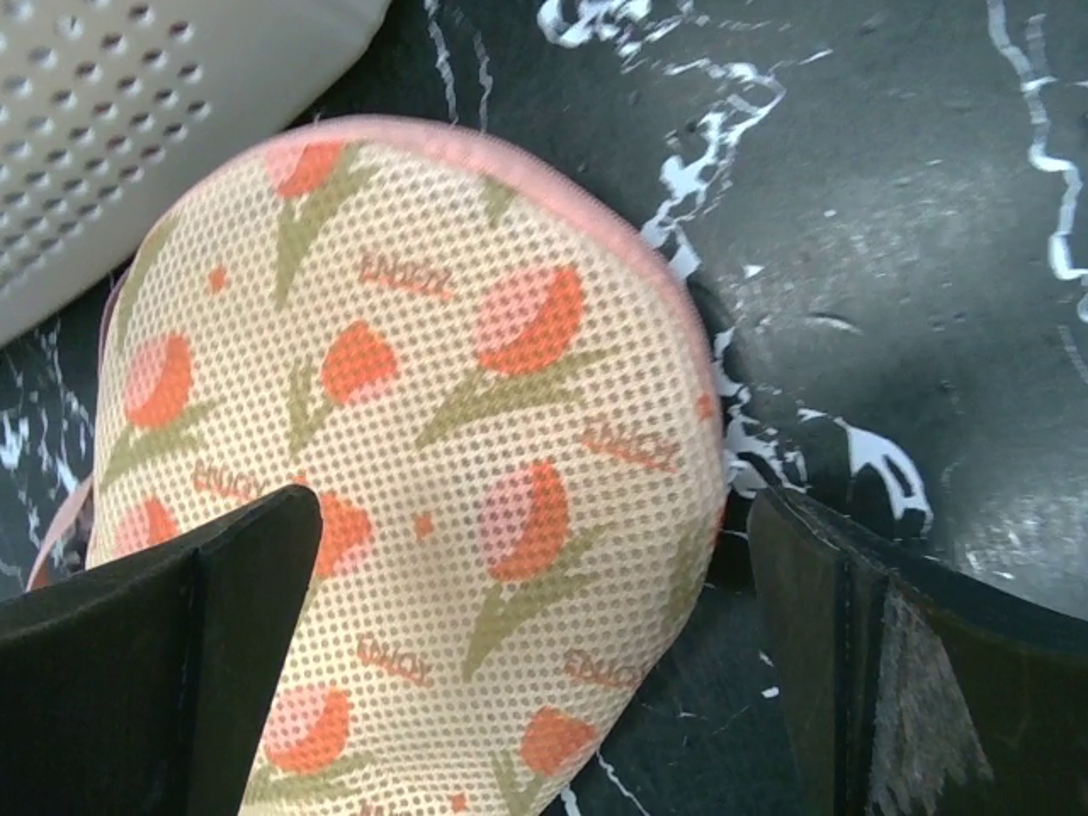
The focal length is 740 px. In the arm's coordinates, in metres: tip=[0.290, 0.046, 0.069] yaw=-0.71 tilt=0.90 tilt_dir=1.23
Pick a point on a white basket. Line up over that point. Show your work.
White basket: at (48, 111)
Where the gripper would land: (563, 488)
Gap right in the picture: about -0.117 m
Gap up in the picture: about 0.088 m
Picture right, in the arm's axes = (cos(yaw), sin(yaw)) = (cos(-0.71), sin(-0.71)) = (0.758, -0.652)
Picture up, in the arm's axes = (-sin(yaw), cos(yaw)) = (0.652, 0.758)
Move = gap right * picture right + gap up * picture up = -0.117 * (0.758, -0.652) + 0.088 * (0.652, 0.758) = (-0.031, 0.143) m
Goal = tip + move = (0.290, 0.046) + (-0.031, 0.143) = (0.259, 0.189) m
Distance to move = sqrt((-0.031)^2 + 0.143^2) = 0.146 m
Lined up before moving (within 0.02 m)? 0.146 >= 0.02, so no
